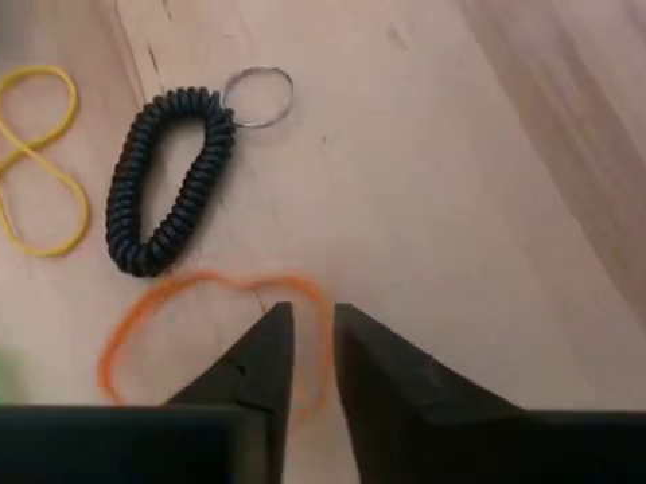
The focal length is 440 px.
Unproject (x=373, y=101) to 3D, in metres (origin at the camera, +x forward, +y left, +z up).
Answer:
(0.143, -0.016, 0.045)

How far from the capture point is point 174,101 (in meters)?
0.133

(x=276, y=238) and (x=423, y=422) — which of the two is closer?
(x=423, y=422)

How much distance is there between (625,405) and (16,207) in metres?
0.191

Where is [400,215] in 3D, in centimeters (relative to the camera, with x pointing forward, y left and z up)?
(13.6, -2.3, 0.8)

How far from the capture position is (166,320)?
0.127 metres

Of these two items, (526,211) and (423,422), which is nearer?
(423,422)

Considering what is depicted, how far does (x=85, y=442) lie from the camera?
3.2 centimetres

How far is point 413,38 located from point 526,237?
7.4 centimetres

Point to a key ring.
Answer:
[164,175]

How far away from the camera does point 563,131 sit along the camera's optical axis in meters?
0.143

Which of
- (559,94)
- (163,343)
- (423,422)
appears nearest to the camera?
(423,422)

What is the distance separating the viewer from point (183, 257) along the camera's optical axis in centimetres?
13.1

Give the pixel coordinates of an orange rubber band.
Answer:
(137, 321)

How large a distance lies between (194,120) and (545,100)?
0.112 meters

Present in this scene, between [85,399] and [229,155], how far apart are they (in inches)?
3.36

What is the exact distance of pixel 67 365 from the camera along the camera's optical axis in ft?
0.404

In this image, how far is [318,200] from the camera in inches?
5.34

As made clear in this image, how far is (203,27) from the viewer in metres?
0.145
